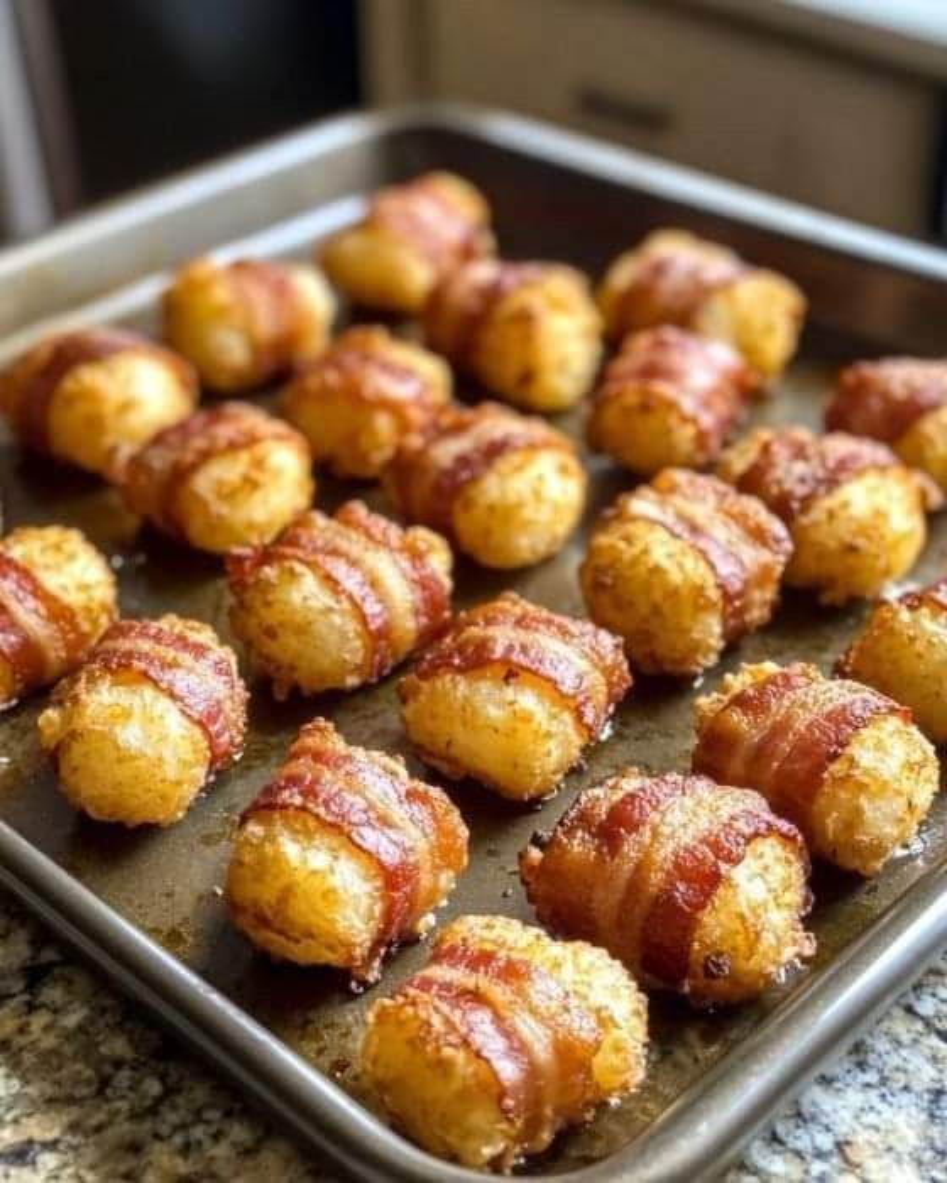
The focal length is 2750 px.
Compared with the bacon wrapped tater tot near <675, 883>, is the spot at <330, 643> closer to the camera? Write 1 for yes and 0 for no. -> 0
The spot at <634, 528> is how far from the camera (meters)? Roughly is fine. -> Its depth is about 0.42 meters.
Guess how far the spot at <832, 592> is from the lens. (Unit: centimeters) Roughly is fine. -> Roughly 43 centimeters.
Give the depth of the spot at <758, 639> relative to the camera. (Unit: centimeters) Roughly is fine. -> Roughly 42 centimeters from the viewpoint.
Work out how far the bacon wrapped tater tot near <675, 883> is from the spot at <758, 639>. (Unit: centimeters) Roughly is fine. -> Somewhere around 9 centimeters.
